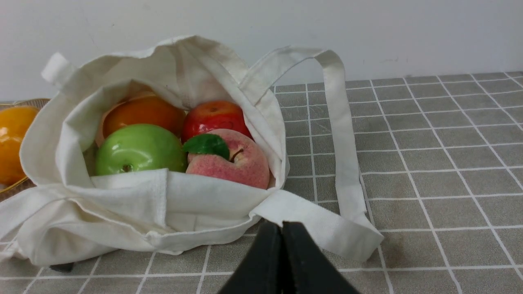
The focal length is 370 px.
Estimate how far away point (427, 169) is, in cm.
35.9
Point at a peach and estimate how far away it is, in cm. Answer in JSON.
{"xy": [244, 170], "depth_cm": 30.4}
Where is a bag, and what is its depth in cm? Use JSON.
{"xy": [160, 210], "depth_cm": 27.3}
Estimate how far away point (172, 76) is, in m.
0.34
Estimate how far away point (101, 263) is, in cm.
28.8
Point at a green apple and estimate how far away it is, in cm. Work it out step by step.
Location: (142, 147)
Endpoints: (98, 150), (181, 147)
Apparent size = sqrt((181 - 98)**2 + (150 - 147)**2) = 83 px
Physical size ~ 6.6 cm
Depth = focal length * physical size / apparent size = 370 * 6.6 / 83 = 29.4 cm
